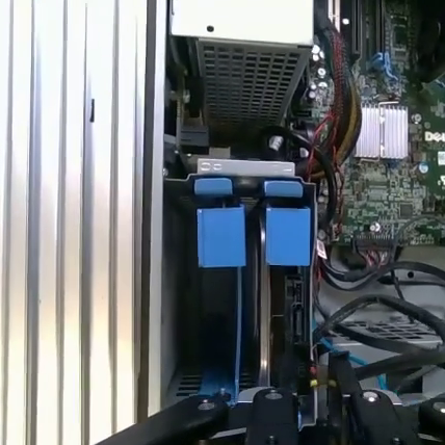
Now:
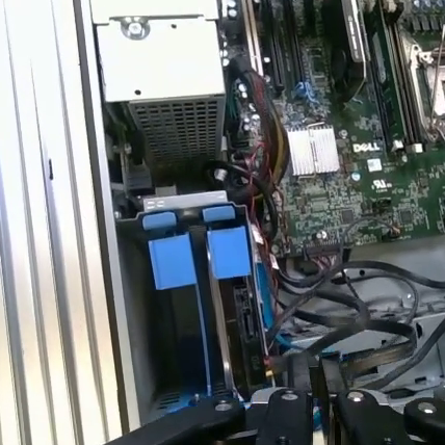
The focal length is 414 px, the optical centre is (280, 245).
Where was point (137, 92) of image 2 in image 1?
[210, 28]
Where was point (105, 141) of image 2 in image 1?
[164, 82]
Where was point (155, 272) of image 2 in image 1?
[200, 247]
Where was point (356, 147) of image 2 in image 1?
[428, 135]
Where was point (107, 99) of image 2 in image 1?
[173, 31]
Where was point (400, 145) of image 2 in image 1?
out of view
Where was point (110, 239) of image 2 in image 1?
[155, 200]
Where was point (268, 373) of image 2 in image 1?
[313, 383]
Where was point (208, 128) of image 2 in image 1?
[279, 87]
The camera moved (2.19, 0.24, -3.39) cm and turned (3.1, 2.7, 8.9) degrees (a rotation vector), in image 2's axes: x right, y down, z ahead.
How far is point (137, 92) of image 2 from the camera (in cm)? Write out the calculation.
Match in image 1: (210, 28)
Lens distortion: small
With the camera's turn undone = (210, 28) rotated by (-3.1, -2.7, -8.9) degrees = (161, 68)
Parallax in x = 161 - 137 = 24 px
Pixels from centre = 161 - 280 = -119 px
Depth = (focal length * move right - pixels from centre * move ahead) / parallax = (414 * 2.19 - (-119) * (-3.39)) / 24 = (906.66 - 403.41) / 24 = 503.25 / 24 = 21.0 cm
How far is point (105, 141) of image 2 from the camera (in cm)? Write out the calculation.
Match in image 1: (164, 82)
Lens distortion: small
With the camera's turn undone = (164, 82) rotated by (-3.1, -2.7, -8.9) degrees = (123, 126)
Parallax in x = 123 - 105 = 18 px
Pixels from centre = 123 - 280 = -157 px
Depth = (focal length * move right - pixels from centre * move ahead) / parallax = (414 * 2.19 - (-157) * (-3.39)) / 18 = (906.66 - 532.23) / 18 = 374.43 / 18 = 20.8 cm
